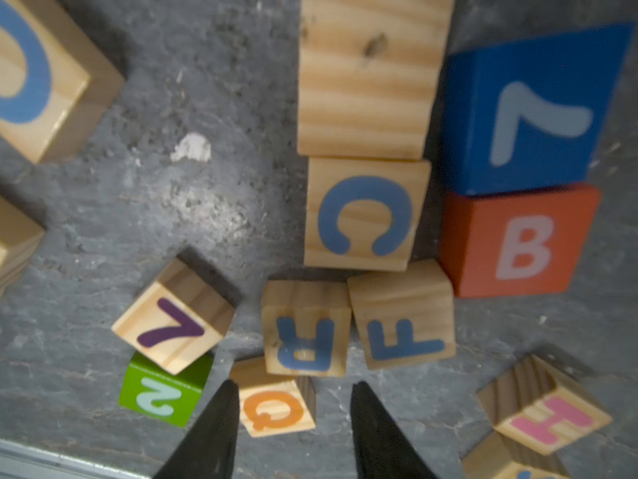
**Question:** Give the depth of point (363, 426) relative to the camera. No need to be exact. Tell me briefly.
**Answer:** Roughly 80 mm.

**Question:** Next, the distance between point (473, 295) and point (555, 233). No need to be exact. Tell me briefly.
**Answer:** About 25 mm apart.

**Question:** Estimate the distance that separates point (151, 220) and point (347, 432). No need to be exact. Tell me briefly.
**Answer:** Roughly 130 mm in a straight line.

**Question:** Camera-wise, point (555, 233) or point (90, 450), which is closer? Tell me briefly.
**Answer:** Point (555, 233) is in front.

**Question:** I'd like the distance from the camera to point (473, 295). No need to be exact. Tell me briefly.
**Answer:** 83 mm, roughly.

